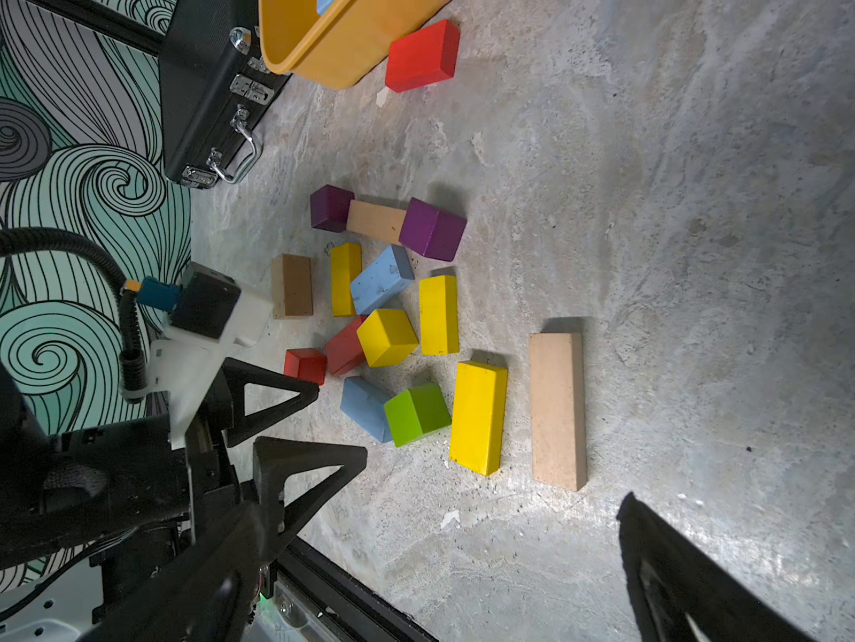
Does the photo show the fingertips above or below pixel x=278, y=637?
Above
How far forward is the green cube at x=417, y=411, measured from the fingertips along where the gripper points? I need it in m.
About 0.124 m
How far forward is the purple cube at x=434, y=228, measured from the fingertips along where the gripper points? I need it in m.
About 0.168 m
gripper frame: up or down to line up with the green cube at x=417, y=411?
Down
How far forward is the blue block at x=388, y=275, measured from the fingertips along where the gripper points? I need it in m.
About 0.200 m
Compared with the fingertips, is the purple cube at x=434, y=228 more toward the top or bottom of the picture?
Top
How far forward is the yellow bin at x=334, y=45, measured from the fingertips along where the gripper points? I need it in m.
About 0.273 m
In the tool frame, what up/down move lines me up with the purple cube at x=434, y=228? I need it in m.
Up: 0.032 m
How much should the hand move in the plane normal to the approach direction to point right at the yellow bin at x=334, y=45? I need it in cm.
Left: 7.7 cm, then up: 13.8 cm
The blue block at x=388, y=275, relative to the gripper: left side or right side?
Left
